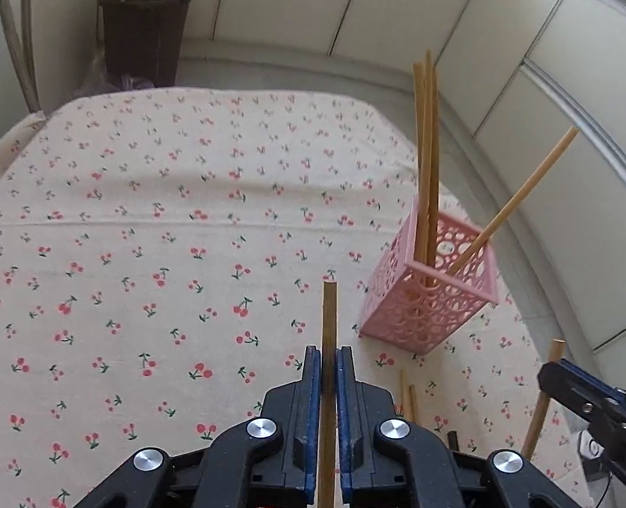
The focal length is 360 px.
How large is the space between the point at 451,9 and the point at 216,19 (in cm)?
79.2

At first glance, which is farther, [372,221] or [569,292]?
[569,292]

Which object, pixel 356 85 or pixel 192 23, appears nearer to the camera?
pixel 192 23

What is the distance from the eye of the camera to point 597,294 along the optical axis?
0.622 meters

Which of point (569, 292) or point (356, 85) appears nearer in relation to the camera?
point (569, 292)

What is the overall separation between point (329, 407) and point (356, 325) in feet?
0.661

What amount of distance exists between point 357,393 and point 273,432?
28 millimetres

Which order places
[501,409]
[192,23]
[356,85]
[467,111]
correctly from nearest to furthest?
1. [501,409]
2. [192,23]
3. [467,111]
4. [356,85]

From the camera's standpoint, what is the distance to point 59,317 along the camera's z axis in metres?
0.238

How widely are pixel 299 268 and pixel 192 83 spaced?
0.897 metres

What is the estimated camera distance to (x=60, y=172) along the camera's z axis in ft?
1.062

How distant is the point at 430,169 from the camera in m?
0.255

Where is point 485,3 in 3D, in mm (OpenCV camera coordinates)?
(557, -846, 888)

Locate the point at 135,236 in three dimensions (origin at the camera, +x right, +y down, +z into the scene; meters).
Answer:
(-0.163, -0.017, 0.304)

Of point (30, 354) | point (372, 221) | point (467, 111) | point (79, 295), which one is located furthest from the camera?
point (467, 111)

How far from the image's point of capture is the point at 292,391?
0.302 ft

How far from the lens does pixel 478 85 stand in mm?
983

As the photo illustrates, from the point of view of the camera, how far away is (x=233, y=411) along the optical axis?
0.239 m

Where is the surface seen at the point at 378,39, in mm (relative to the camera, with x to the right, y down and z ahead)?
(218, -752, 1093)

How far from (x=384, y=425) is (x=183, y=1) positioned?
3.181 ft

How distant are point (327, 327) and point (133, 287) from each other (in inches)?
8.39

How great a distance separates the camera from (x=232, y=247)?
1.070 feet

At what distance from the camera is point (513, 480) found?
0.172ft
